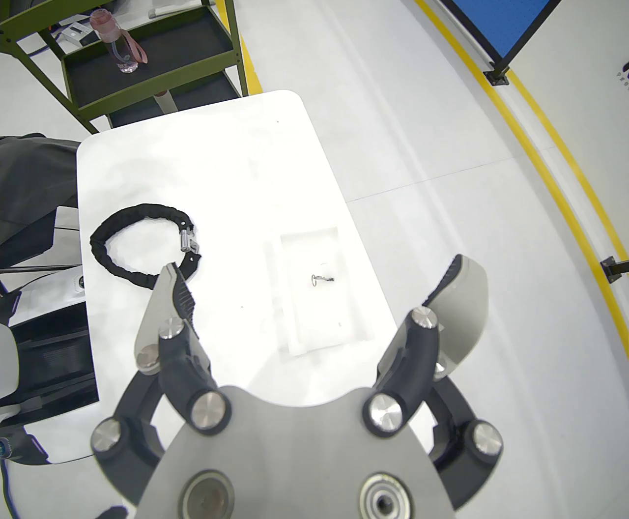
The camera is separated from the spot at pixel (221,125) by 59.3 centimeters.
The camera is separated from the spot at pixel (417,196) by 125.2 centimeters.
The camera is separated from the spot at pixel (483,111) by 150.8 centimeters.
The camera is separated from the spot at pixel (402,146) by 133.4 centimeters.
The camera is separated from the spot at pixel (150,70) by 86.7 centimeters.
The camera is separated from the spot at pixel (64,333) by 70.2 centimeters.
